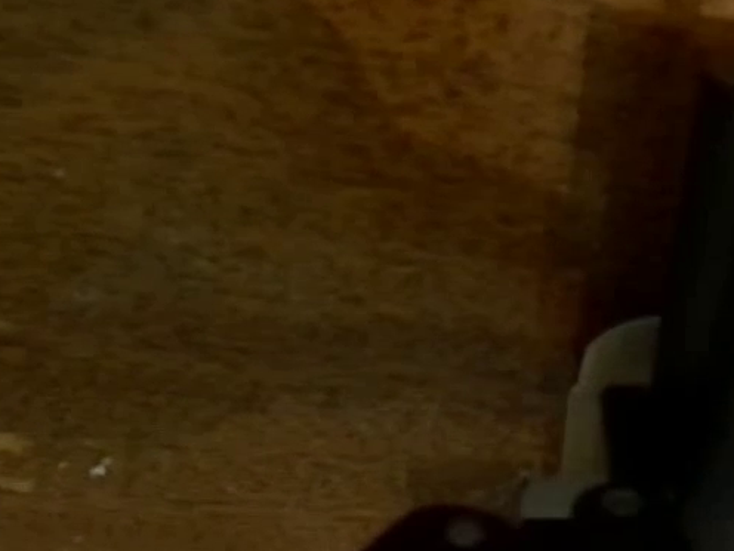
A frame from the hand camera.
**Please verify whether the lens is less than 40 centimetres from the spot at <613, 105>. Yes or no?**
Yes.

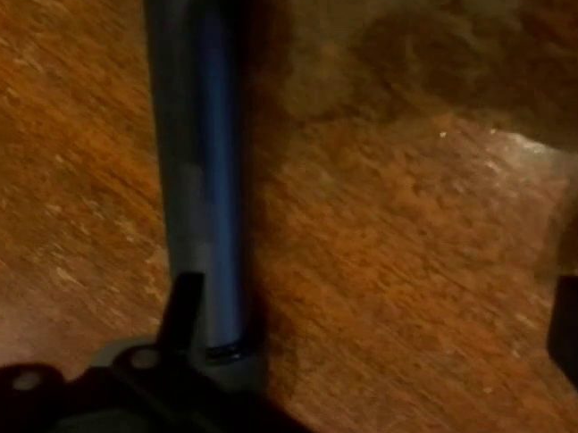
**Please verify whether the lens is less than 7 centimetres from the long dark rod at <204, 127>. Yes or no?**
No.

